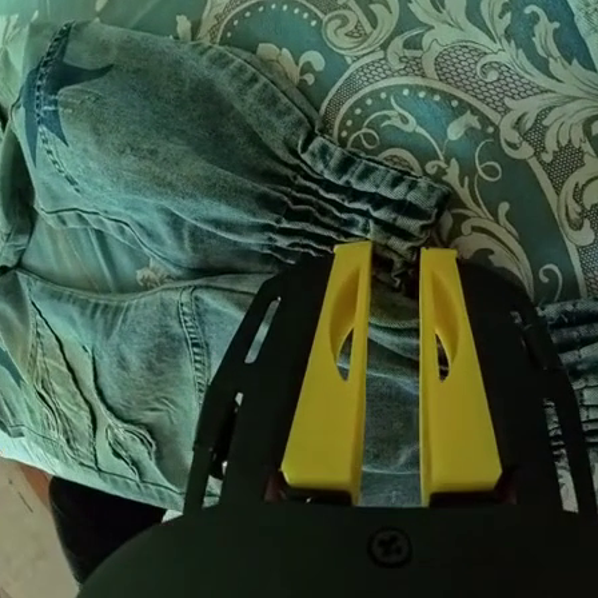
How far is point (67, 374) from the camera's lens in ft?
1.303

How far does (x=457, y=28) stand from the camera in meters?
0.134

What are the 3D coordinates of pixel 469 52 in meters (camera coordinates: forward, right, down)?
(0.135, 0.074, -0.114)

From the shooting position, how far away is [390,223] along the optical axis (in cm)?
17.2

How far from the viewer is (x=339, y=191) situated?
7.03 inches

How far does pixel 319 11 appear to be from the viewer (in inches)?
6.38

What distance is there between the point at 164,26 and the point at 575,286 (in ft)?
0.994

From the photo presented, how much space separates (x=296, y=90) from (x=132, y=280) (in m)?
0.199

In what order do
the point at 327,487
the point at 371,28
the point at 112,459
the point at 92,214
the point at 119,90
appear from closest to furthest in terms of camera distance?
the point at 327,487
the point at 371,28
the point at 119,90
the point at 92,214
the point at 112,459

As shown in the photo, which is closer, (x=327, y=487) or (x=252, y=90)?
(x=327, y=487)

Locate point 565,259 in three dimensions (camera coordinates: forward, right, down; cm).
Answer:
(14.3, 12.3, -1.6)

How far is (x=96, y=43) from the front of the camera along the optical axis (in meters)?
0.216

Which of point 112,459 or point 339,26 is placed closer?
point 339,26

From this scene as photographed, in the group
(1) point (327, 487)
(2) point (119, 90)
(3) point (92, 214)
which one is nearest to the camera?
(1) point (327, 487)

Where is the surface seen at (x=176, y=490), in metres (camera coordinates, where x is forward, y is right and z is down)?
(0.336, -0.124, 0.182)

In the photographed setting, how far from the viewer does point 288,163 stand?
0.621 ft

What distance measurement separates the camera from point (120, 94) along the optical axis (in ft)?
0.664

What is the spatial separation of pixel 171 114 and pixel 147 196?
4.9 centimetres

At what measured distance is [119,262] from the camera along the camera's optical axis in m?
0.299

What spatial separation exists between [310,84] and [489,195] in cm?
11.1

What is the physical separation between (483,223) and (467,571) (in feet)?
0.495

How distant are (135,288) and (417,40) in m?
0.267

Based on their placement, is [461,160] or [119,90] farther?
[119,90]
